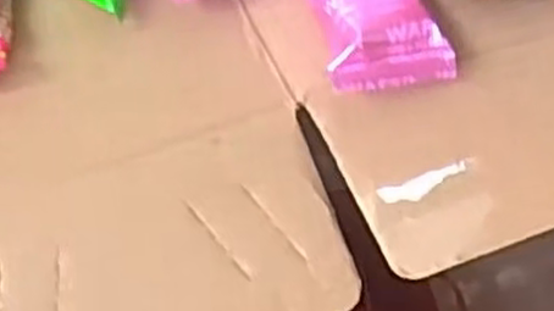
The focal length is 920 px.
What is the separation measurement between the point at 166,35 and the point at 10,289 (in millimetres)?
109

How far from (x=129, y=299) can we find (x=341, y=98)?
0.333ft

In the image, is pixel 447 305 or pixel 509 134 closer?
pixel 509 134

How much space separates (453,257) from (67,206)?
12.8 centimetres

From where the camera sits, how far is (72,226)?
11.77 inches

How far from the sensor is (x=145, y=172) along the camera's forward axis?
308 millimetres

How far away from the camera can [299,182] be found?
1.037ft

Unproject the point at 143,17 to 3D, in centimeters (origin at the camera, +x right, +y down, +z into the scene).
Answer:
(-4.9, -5.1, 33.7)

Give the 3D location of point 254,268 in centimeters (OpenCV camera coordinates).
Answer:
(-0.8, 3.8, 30.9)

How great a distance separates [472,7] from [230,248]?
12.9cm

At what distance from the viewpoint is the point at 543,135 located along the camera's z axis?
1.076ft

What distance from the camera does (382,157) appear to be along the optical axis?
317 millimetres

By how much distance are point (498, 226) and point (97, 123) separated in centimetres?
13.9

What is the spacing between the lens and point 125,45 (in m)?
0.331

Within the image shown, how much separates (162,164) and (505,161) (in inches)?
4.60

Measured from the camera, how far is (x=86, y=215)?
11.84 inches

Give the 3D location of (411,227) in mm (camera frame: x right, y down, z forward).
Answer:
(44, 24, 309)

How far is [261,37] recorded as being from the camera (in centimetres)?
33.5

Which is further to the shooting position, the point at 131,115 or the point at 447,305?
the point at 447,305

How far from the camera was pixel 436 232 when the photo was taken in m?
0.308
